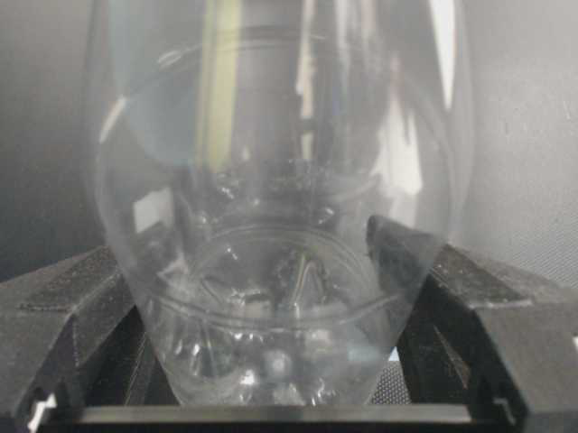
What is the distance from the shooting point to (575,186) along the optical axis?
0.553 feet
